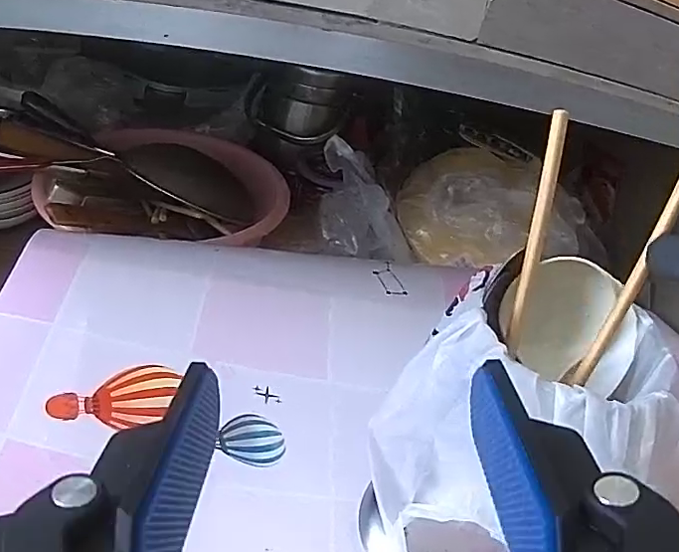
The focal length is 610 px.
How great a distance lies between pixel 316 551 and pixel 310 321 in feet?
0.64

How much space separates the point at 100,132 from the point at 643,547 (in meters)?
0.71

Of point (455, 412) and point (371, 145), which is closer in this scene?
point (455, 412)

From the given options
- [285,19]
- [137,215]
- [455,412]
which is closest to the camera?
[455,412]

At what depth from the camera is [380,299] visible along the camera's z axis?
0.51 m

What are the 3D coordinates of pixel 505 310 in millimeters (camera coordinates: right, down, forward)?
(75, 16, 268)

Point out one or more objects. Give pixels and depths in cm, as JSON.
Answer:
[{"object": "white plastic bag", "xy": [600, 409], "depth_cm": 20.9}, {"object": "white spoon", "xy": [563, 310], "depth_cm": 27.5}]

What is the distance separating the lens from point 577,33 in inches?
14.23

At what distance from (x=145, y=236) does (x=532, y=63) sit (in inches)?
14.50

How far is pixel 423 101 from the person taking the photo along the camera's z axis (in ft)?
2.66

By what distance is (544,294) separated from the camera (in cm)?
27.2

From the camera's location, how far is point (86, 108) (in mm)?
700

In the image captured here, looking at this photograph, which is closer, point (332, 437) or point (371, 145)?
point (332, 437)

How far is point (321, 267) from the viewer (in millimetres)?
527

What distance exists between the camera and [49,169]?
58.3cm

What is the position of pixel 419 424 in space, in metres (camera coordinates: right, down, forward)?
(0.032, 0.061, 0.246)

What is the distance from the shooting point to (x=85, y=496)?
79mm

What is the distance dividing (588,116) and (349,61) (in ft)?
0.65
